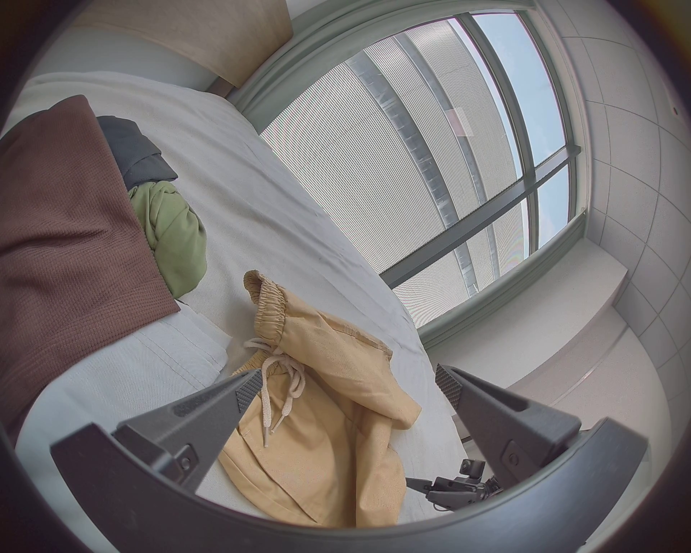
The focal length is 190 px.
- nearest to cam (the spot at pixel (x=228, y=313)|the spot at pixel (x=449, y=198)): The spot at pixel (x=228, y=313)
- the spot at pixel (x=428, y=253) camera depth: 138 centimeters
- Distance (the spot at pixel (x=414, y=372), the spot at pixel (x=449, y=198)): 122 centimeters
